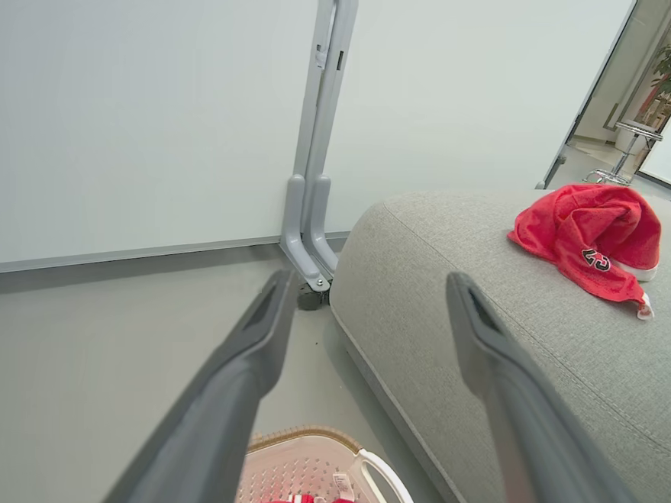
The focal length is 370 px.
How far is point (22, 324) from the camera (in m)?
0.613
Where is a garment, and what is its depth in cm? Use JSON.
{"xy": [588, 227], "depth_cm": 42.3}
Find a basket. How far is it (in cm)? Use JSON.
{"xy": [293, 460], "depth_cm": 43.6}
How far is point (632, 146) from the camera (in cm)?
353.3
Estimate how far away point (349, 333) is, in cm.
61.6
